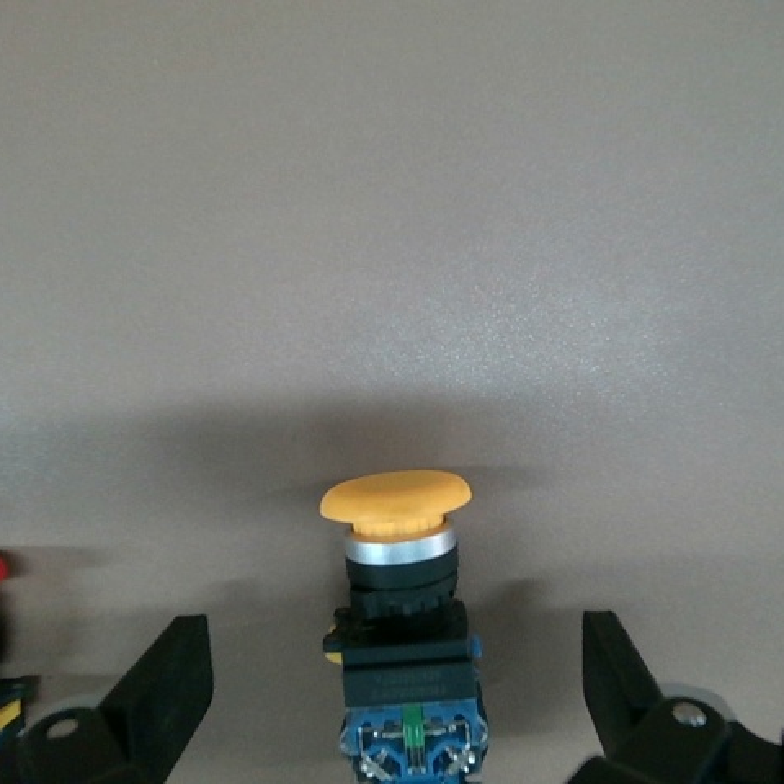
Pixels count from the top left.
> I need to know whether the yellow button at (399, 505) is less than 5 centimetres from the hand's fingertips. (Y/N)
Y
